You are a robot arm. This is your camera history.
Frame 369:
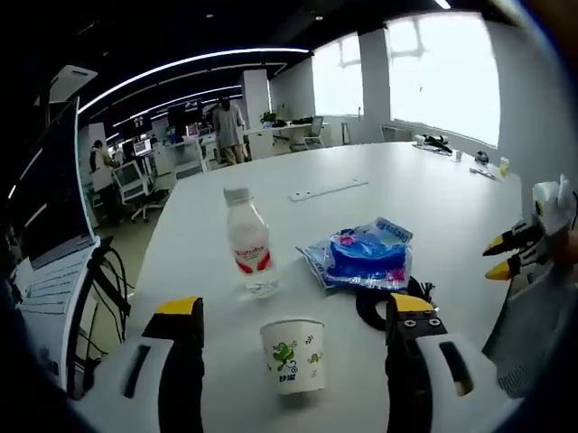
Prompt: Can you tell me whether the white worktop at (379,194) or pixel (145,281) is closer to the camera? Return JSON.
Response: {"estimate": "pixel (145,281)"}

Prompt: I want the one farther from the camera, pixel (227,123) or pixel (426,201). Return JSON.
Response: {"estimate": "pixel (227,123)"}

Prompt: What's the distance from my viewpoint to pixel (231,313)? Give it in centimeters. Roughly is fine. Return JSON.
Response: {"estimate_cm": 25}

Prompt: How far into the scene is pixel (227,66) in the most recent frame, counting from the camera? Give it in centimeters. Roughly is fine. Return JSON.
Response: {"estimate_cm": 385}

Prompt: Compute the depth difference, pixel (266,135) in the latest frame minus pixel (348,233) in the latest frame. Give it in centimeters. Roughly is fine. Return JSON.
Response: {"estimate_cm": 272}

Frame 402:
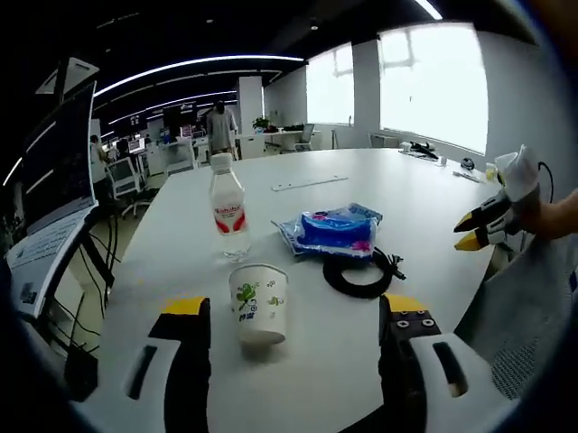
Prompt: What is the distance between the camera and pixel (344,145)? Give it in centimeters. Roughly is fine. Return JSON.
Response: {"estimate_cm": 363}

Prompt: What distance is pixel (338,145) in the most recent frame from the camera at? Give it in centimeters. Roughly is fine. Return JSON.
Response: {"estimate_cm": 375}

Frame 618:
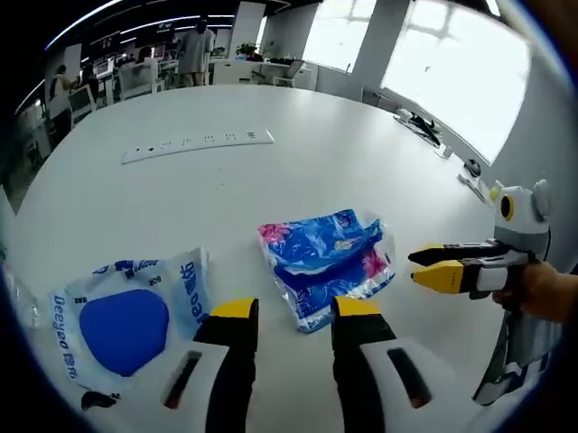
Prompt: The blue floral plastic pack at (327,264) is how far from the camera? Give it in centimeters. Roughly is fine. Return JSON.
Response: {"estimate_cm": 16}

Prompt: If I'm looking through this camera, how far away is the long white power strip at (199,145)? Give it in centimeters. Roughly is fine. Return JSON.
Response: {"estimate_cm": 29}

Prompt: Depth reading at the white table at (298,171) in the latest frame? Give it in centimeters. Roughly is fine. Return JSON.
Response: {"estimate_cm": 29}

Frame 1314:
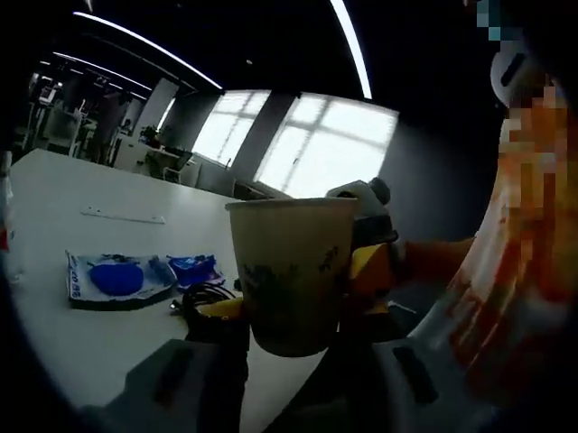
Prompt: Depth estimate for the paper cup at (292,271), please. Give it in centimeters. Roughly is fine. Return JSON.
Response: {"estimate_cm": 7}

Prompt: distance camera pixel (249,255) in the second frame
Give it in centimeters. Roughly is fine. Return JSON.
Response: {"estimate_cm": 32}

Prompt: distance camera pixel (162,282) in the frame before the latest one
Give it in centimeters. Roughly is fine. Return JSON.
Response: {"estimate_cm": 13}

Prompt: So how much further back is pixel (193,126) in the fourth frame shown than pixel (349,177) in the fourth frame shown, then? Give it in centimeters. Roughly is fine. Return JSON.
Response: {"estimate_cm": 181}

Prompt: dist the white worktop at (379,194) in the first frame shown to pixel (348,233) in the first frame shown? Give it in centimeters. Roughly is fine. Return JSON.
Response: {"estimate_cm": 25}

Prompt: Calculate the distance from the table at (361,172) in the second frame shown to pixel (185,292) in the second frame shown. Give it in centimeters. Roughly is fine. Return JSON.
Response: {"estimate_cm": 77}

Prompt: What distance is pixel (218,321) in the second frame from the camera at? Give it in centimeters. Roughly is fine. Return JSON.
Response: {"estimate_cm": 21}

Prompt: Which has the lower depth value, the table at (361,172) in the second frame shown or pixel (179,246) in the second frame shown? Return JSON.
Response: {"estimate": "pixel (179,246) in the second frame shown"}

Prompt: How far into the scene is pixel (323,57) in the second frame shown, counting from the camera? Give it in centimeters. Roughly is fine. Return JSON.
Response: {"estimate_cm": 330}

